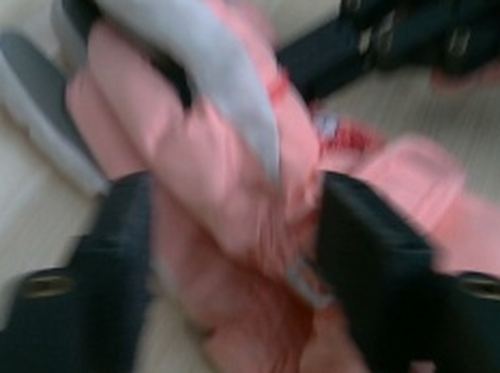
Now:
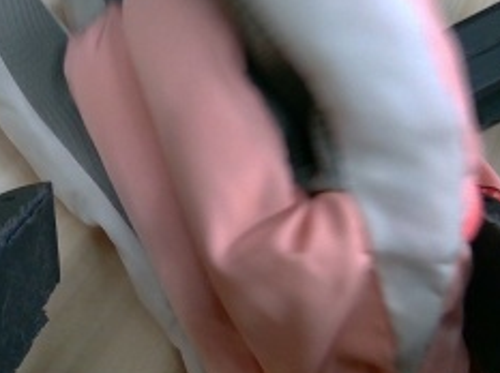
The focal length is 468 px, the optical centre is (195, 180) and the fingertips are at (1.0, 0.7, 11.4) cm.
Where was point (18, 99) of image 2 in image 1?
[43, 122]
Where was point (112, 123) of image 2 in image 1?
[102, 131]
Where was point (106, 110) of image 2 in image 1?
[98, 123]
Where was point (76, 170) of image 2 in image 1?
[83, 164]
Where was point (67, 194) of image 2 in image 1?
[77, 177]
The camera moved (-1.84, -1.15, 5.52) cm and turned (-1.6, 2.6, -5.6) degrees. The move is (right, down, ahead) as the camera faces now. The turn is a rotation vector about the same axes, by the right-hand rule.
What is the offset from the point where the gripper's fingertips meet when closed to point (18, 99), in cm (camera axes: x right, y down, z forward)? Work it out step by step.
Match in image 1: (43, 122)
Lens distortion: small
With the camera's turn undone = (43, 122) rotated by (1.6, -2.6, 5.6) degrees = (26, 92)
Disparity in x = 26 - 18 = 8 px, too small to triangulate
Depth ~ 11.1 cm
Right of the camera = (x - centre x) * depth / focal length = (18 - 195) * 11.1 / 468 = -4.2 cm
Down from the camera = (y - centre y) * depth / focal length = (99 - 180) * 11.1 / 468 = -1.9 cm
Offset = (right, down, depth) - fingertips = (-4.2, -1.9, 11.1) - (1.0, 0.7, 11.4) = (-5.2, -2.6, -0.3) cm
Between the fingers? no
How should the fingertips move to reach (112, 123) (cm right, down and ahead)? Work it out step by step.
Match in image 1: (102, 131)
Lens distortion: small
With the camera's turn undone = (102, 131) rotated by (1.6, -2.6, 5.6) degrees = (85, 107)
Disparity in x = 85 - 112 = -27 px
Pixels from centre = 85 - 195 = -110 px
Depth = (focal length * move right - pixels from centre * move ahead) / disparity = (468 * (-1.84) - (-110) * 5.52) / (-27) = (-861.12 - (-607.2)) / (-27) = -253.92 / (-27) = 9.4 cm
Right of the camera = (x - centre x) * depth / focal length = (112 - 195) * 9.4 / 468 = -1.7 cm
Down from the camera = (y - centre y) * depth / focal length = (123 - 180) * 9.4 / 468 = -1.1 cm
Offset = (right, down, depth) - fingertips = (-1.7, -1.1, 9.4) - (1.0, 0.7, 11.4) = (-2.7, -1.8, -2.0) cm
Between the fingers? no
